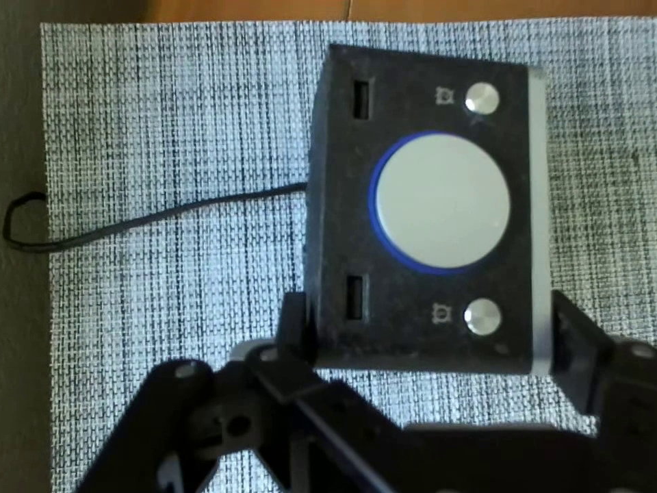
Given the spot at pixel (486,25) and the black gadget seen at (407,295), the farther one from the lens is the spot at pixel (486,25).
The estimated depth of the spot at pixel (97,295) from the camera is 200 mm.
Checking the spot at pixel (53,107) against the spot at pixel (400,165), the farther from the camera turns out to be the spot at pixel (53,107).
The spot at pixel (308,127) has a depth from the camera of 216 mm.
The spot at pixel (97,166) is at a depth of 205 mm.
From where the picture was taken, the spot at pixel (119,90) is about 210 mm away.
